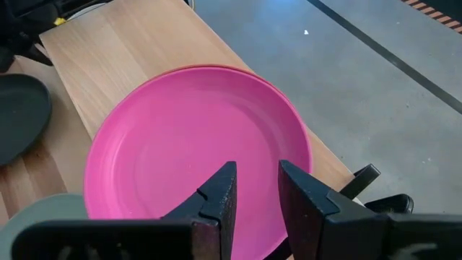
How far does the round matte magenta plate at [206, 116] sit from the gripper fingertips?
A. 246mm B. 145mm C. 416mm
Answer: B.
